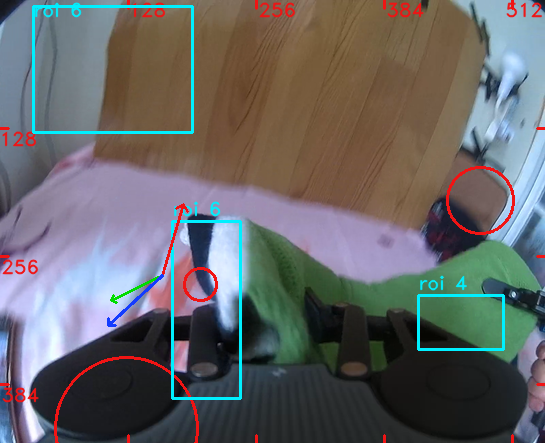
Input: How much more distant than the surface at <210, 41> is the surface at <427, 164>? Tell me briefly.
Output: By about 13.9 cm.
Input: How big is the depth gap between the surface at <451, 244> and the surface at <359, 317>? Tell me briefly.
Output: by 33.6 cm
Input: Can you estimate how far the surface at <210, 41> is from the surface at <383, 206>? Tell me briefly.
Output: 47.5 cm or so.
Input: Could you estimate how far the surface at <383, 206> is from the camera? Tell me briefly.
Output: Roughly 51.8 cm.
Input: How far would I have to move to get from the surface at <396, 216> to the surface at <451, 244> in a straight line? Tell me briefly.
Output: Looks like 14.4 cm.
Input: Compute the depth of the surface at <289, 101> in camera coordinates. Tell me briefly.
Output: That's 40.1 cm.
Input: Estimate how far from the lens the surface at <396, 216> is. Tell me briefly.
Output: That's 52.9 cm.
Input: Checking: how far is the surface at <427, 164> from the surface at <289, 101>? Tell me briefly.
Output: 31.7 cm or so.
